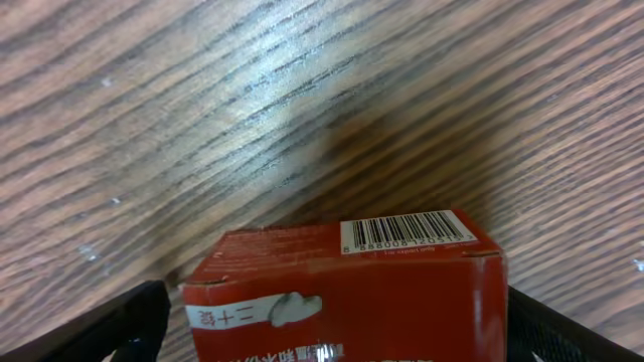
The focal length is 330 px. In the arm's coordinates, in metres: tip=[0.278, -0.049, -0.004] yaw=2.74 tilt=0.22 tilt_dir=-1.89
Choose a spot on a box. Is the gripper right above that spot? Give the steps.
Box: pixel (374, 290)
Spot straight below the gripper: (318, 299)
Offset right in the image ≈ 0.013 m
Offset up in the image ≈ 0.015 m
Image right, in the arm's axes = (cos(yaw), sin(yaw)) = (cos(2.74), sin(2.74)) = (-0.920, 0.391)
Image up, in the arm's axes = (-sin(yaw), cos(yaw)) = (-0.391, -0.920)
Move = offset right × image right + offset up × image up = 0.013 × (-0.920, 0.391) + 0.015 × (-0.391, -0.920) = (-0.018, -0.009) m
New position = tip + move = (0.278, -0.049) + (-0.018, -0.009) = (0.260, -0.058) m
Distance to move = √((-0.018)² + (-0.009)²) = 0.02012 m
Lined up (within 0.02 m)? 0.02012 ≥ 0.02, so no
